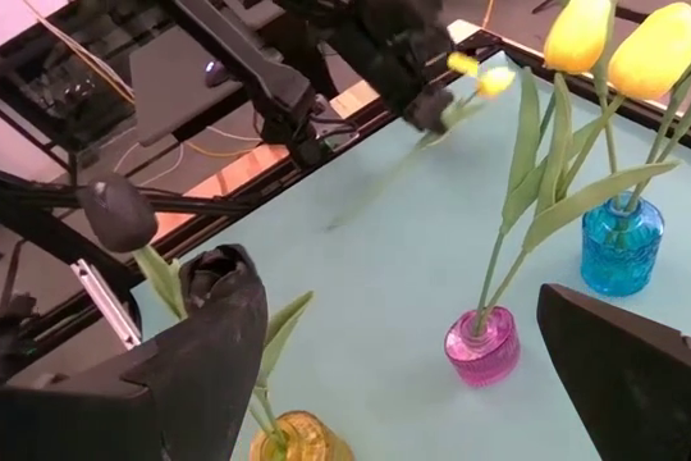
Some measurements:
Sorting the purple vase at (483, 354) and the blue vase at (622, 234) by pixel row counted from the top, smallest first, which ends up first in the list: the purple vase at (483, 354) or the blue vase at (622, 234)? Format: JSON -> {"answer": "the blue vase"}
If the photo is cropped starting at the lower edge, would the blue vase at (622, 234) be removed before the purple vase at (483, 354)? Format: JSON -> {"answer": "no"}
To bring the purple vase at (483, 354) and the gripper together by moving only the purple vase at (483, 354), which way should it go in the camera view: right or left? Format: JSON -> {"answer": "left"}
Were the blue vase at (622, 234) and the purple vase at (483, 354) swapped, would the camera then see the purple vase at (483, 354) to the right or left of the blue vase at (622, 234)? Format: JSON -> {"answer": "right"}
